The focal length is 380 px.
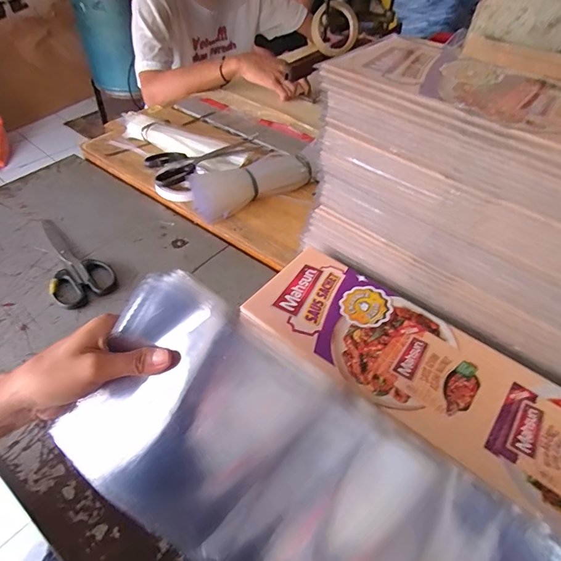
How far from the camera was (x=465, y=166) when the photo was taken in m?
0.308

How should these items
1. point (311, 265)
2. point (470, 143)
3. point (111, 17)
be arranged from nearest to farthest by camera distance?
point (470, 143) → point (311, 265) → point (111, 17)

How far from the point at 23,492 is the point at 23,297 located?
23.8 centimetres

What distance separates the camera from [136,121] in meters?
0.724

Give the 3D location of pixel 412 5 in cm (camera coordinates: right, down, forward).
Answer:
(35.1, -72.9, 101.1)

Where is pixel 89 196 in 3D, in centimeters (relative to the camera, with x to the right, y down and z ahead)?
(-31.0, -13.6, 61.9)

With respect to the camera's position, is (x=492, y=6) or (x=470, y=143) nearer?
(x=470, y=143)

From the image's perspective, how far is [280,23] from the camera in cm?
112.8

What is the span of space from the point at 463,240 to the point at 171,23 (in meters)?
0.937

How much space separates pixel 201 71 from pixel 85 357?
761 millimetres

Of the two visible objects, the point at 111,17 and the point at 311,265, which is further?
the point at 111,17

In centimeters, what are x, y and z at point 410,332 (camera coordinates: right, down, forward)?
(13.3, 5.3, 38.9)

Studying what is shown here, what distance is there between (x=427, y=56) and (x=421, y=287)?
0.228m

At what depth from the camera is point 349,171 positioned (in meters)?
0.390

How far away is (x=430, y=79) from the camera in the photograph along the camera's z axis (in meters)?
0.328

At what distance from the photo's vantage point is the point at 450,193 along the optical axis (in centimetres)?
33.0

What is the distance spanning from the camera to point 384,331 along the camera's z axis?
1.282ft

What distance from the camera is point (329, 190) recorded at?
0.434 m

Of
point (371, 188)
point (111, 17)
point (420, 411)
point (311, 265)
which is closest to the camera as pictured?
point (420, 411)

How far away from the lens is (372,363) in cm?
36.7

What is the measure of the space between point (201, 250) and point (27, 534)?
3.526 feet

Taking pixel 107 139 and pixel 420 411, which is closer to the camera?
pixel 420 411

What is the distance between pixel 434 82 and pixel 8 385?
0.402 meters
